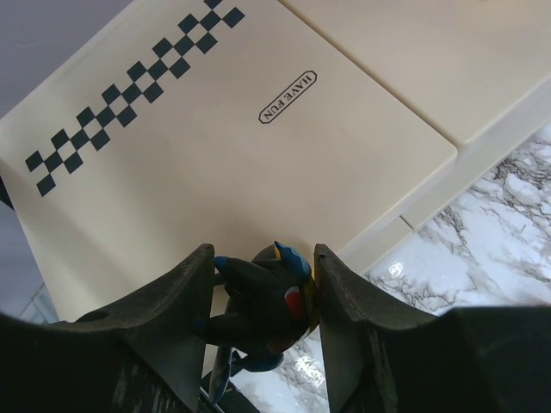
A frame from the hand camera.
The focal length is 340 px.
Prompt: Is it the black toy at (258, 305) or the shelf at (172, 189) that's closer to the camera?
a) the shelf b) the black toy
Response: b

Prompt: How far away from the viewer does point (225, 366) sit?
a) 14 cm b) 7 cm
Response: a

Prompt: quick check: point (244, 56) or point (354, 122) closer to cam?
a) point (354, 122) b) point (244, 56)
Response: a

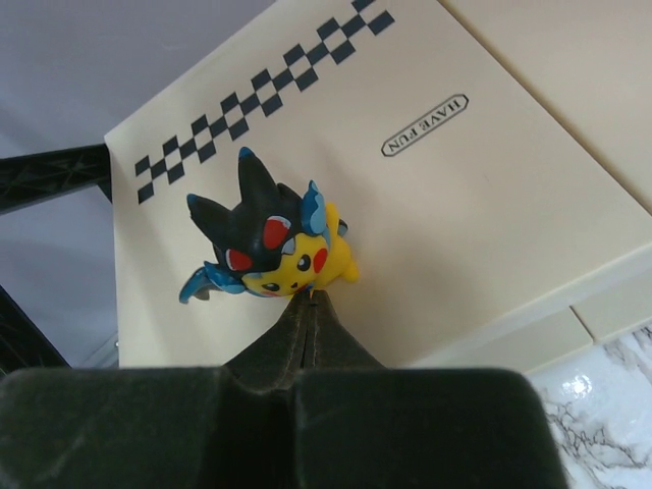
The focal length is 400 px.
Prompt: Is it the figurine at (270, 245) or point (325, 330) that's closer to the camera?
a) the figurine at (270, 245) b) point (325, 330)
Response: b

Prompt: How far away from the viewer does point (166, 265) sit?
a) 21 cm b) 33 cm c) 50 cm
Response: a

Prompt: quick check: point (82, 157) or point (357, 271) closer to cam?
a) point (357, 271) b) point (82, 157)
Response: a

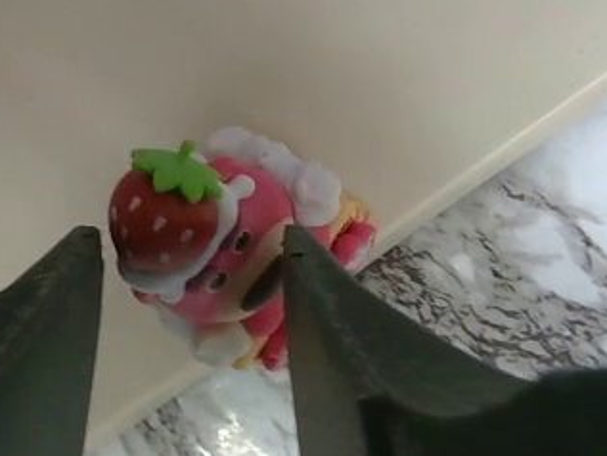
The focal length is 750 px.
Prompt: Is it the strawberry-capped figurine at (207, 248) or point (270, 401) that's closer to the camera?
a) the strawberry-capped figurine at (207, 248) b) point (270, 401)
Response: a

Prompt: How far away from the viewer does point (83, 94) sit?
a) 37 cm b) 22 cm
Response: b

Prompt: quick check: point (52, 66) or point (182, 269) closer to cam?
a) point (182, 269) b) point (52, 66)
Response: a

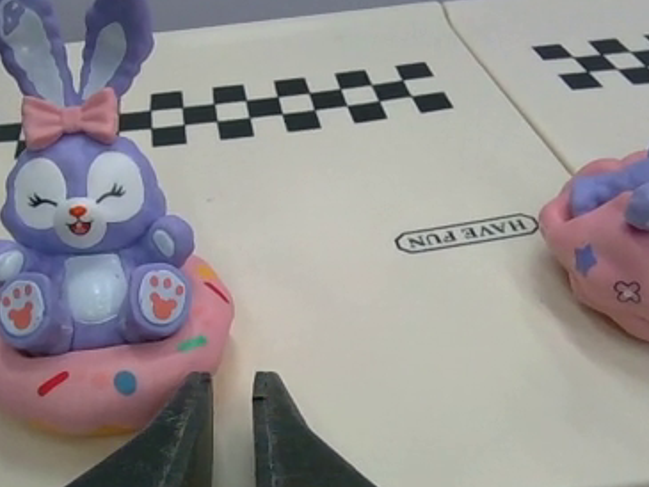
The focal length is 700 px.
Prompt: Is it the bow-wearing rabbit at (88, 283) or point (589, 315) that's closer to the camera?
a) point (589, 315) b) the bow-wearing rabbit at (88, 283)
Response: b

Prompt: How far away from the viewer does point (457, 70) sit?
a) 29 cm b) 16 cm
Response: a

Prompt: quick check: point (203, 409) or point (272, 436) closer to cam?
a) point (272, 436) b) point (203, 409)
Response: a

